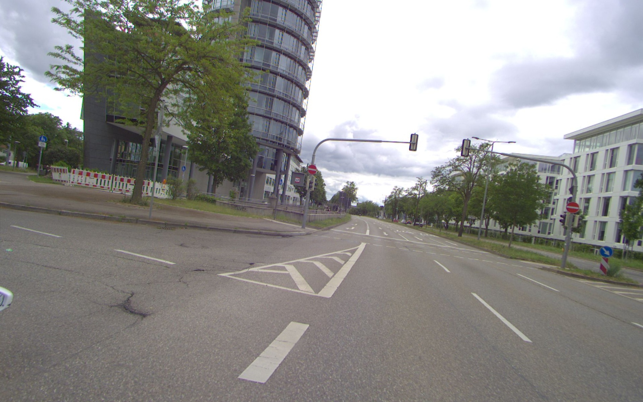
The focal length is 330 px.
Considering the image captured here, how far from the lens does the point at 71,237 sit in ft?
24.1

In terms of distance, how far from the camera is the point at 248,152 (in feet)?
104

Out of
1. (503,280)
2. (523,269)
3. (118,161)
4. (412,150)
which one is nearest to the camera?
(503,280)

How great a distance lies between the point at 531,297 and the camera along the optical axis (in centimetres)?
802

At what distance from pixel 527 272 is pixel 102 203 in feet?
58.1

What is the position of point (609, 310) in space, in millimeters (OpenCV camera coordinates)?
(6624, 2238, 7655)

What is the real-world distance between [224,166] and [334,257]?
22.0m

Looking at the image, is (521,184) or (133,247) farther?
(521,184)

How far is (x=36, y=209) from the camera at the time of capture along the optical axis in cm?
1034

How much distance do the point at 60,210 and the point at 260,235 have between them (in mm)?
6727

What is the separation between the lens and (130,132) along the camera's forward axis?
36253mm

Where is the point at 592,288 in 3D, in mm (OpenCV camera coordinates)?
(9397, 2646, 11533)

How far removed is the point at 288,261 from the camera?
8549mm

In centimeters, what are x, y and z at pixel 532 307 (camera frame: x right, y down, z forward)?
(440, 197, 692)

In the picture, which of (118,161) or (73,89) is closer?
(73,89)

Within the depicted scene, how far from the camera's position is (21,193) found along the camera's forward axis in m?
12.6

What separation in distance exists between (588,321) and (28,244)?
1059cm

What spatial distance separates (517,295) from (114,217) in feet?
40.4

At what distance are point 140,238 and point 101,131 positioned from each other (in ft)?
98.0

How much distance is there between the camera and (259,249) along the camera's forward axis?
10.0 m

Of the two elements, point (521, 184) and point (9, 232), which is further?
point (521, 184)

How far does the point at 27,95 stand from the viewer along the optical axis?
34973 mm

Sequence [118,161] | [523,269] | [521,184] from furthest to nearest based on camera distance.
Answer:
[118,161], [521,184], [523,269]
